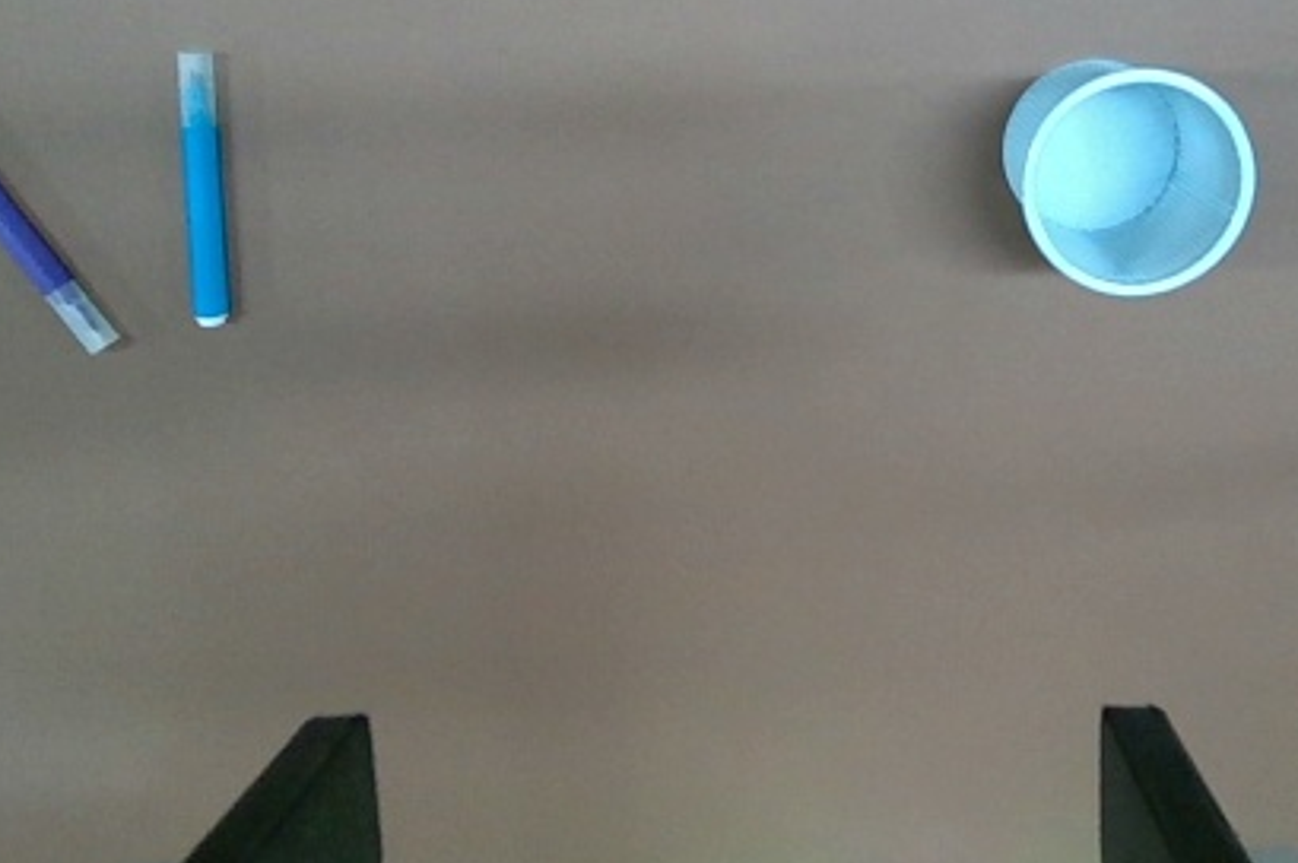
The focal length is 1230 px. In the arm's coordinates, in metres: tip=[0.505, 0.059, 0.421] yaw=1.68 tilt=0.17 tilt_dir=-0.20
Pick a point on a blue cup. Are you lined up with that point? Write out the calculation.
Blue cup: at (1125, 160)
Going straight down, the gripper lands at: (833, 160)
Offset right in the image: about 0.134 m
Offset up in the image: about -0.001 m
Image right, in the arm's axes = (cos(yaw), sin(yaw)) = (cos(1.68), sin(1.68)) = (-0.109, 0.994)
Image up, in the arm's axes = (-sin(yaw), cos(yaw)) = (-0.994, -0.109)
Move = offset right * image right + offset up * image up = 0.134 * (-0.109, 0.994) + (-0.001) * (-0.994, -0.109) = (-0.014, 0.133) m
Goal = tip + move = (0.505, 0.059) + (-0.014, 0.133) = (0.491, 0.192) m
Distance to move = sqrt((-0.014)^2 + 0.133^2) = 0.134 m
Lined up (within 0.02 m)? 0.134 >= 0.02, so no
